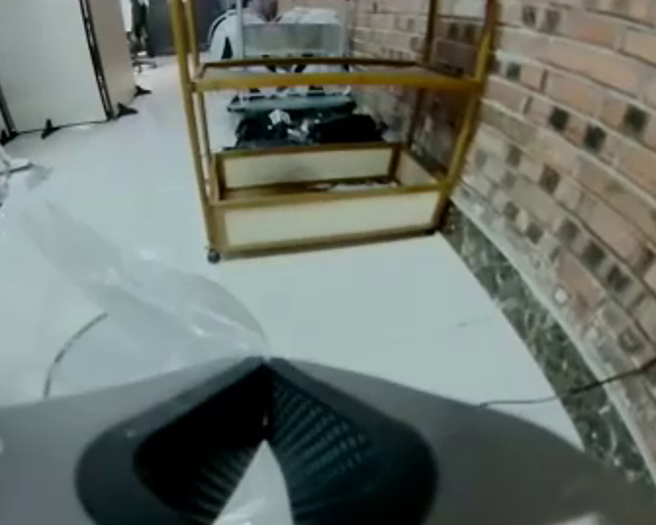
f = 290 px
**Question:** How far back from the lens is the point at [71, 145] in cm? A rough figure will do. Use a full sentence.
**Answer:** The point at [71, 145] is at a depth of 120 cm.

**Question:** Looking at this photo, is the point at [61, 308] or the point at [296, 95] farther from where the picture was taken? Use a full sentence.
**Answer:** Of the two, the point at [61, 308] and the point at [296, 95], the farther is the point at [296, 95].

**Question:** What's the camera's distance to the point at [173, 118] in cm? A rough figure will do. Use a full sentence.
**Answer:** In this image, the depth of the point at [173, 118] is roughly 151 cm.

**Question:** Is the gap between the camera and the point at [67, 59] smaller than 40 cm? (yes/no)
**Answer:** No

